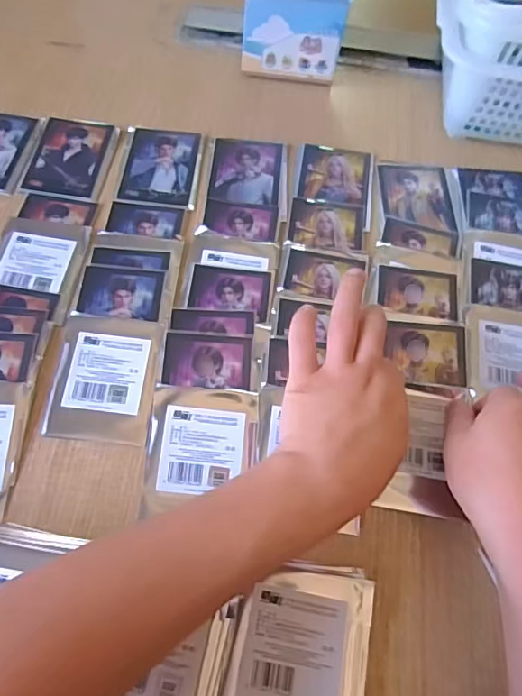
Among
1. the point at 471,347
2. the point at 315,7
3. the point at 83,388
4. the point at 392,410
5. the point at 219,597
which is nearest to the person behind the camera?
the point at 219,597

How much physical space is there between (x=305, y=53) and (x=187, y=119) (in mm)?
143

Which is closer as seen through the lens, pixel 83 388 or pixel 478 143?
pixel 83 388

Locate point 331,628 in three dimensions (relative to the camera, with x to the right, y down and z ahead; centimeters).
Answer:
(4.4, 17.6, 32.6)

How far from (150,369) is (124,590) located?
7.76 inches

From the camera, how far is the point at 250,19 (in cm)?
53.6

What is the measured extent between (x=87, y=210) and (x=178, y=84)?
0.676 ft

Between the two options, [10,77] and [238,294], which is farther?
[10,77]

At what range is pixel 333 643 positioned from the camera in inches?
12.72

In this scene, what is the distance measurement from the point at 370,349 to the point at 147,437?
0.176 meters

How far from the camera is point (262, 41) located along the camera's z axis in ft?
1.808

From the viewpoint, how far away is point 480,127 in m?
0.540

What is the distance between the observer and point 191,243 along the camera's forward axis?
0.475 meters

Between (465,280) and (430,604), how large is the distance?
27.1 centimetres

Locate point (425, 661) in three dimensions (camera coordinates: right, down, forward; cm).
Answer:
(10.7, 20.3, 34.0)

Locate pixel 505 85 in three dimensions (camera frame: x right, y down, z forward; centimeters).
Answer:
(22.2, -24.0, 48.7)

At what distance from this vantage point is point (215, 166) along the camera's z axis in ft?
1.714

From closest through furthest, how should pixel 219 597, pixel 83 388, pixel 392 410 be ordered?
pixel 219 597 → pixel 392 410 → pixel 83 388

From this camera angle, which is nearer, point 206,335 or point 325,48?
point 206,335

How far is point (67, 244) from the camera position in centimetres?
46.8

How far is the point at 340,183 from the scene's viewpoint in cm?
52.3

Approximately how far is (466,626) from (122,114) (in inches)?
22.09

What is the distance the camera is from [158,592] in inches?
9.69
